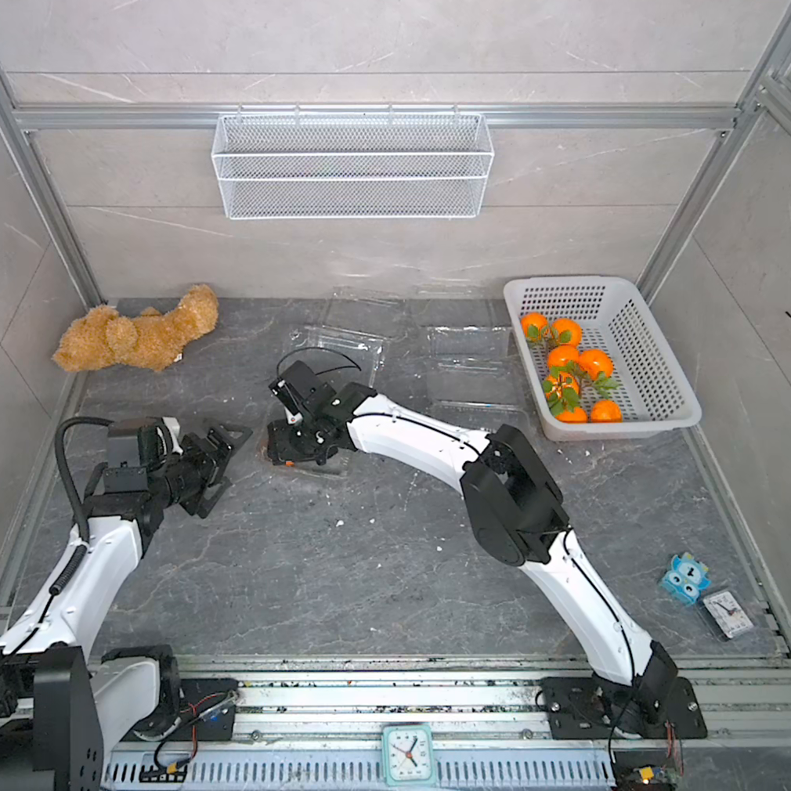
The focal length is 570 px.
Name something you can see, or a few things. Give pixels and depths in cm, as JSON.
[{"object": "orange in far container", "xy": [602, 410], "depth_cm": 98.4}, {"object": "small white square clock", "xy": [717, 603], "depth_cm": 81.9}, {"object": "white plastic basket", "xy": [596, 360], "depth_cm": 104.8}, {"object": "brown teddy bear", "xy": [106, 335], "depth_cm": 98.8}]
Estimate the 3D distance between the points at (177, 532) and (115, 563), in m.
0.373
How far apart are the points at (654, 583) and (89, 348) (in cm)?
101.0
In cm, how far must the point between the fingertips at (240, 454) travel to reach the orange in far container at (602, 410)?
61.7
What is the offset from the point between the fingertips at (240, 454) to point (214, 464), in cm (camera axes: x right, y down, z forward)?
-1.5, -0.7, -11.1
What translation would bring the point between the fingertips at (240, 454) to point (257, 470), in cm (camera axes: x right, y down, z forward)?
0.8, 4.8, 11.4
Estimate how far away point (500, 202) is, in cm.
107.7
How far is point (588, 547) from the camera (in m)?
0.902
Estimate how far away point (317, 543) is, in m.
0.897
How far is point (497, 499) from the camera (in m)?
0.594
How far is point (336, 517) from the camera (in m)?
0.926
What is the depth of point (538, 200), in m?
1.081
